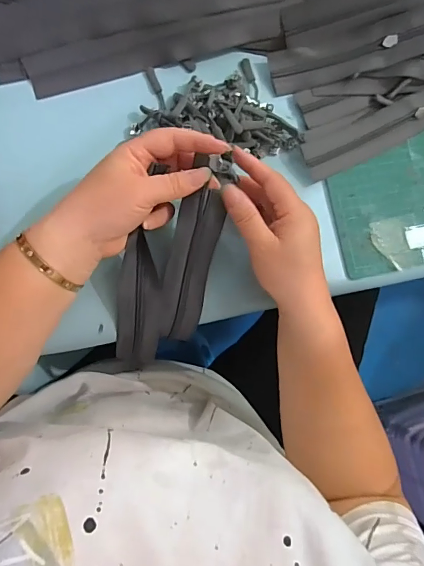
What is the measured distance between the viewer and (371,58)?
1.294 ft

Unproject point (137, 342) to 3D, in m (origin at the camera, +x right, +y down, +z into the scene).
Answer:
(-0.071, 0.057, 0.388)

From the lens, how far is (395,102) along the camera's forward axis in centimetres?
41.5

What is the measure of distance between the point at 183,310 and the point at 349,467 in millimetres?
197

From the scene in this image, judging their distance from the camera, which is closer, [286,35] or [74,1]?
[74,1]

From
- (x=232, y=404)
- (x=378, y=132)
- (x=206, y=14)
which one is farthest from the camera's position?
(x=232, y=404)

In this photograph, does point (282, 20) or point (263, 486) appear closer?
point (263, 486)

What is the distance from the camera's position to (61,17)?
0.366m

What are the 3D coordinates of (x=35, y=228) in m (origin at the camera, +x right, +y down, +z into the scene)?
(-0.132, -0.041, 0.304)

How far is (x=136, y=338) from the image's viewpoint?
1.261ft

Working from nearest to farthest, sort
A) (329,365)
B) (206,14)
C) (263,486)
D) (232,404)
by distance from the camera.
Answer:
1. (263,486)
2. (329,365)
3. (206,14)
4. (232,404)

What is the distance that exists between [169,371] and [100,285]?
0.165 meters

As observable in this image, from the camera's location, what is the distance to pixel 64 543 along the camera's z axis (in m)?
0.205

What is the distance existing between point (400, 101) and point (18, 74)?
372 millimetres

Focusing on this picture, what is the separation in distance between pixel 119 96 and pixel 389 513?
1.432 ft

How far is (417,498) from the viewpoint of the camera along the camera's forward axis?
0.920 metres

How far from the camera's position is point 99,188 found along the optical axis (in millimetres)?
304

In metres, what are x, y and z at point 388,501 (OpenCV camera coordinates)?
(0.152, 0.187, 0.350)

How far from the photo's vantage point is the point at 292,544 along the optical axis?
0.241m

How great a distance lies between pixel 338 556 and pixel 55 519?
16.4 centimetres

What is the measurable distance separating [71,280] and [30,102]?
183 millimetres

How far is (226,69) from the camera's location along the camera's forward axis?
403mm

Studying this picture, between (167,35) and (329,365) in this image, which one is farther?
(167,35)
